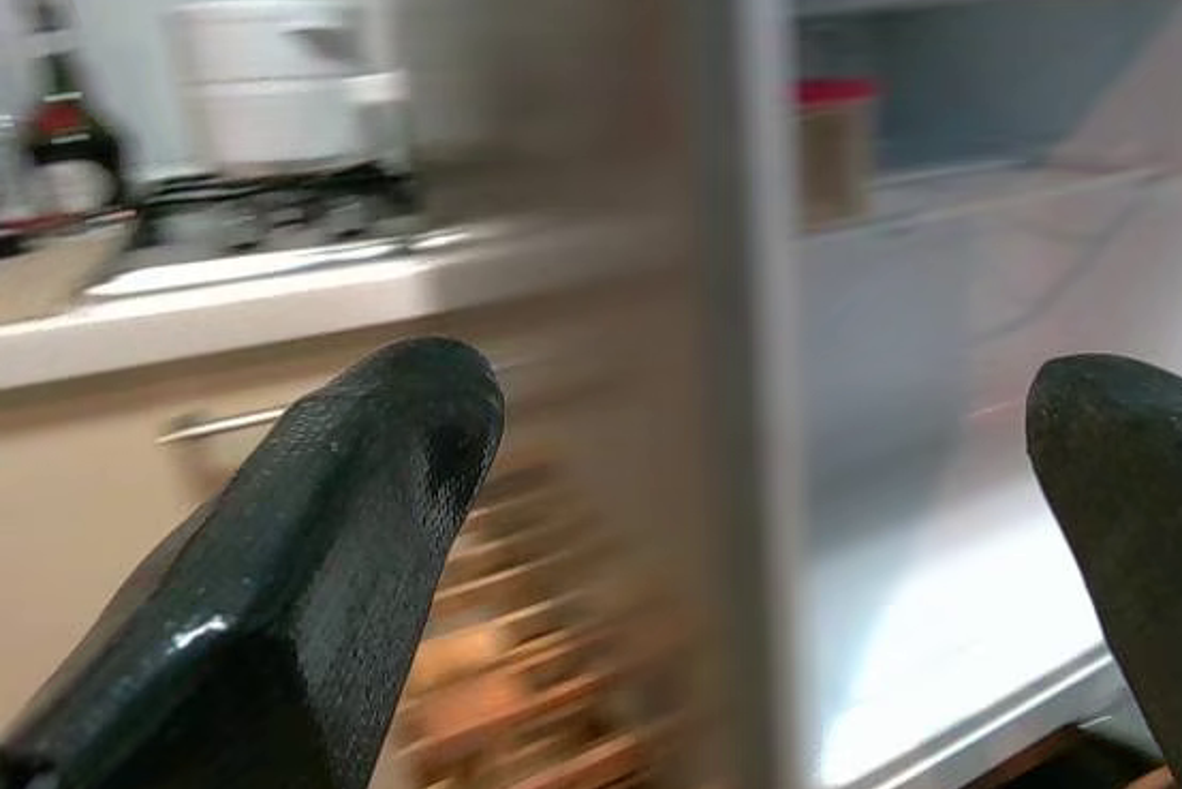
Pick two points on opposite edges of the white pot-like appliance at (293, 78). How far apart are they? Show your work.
Physical span: about 17.3 cm
Endpoints: (182, 99), (360, 67)
Span in pixels = sqrt((360 - 182)^2 + (99 - 67)^2) = 181 px
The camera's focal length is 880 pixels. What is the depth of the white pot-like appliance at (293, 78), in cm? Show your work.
Distance from the camera = focal length * physical span / span in pixels = 880 * 17.3 / 181 = 84.1 cm
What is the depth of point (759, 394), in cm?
24.9
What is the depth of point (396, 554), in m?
0.07
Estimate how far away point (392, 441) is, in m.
0.07
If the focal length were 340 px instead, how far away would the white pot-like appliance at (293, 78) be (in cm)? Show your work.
Distance from the camera = focal length * physical span / span in pixels = 340 * 17.3 / 181 = 32.5 cm
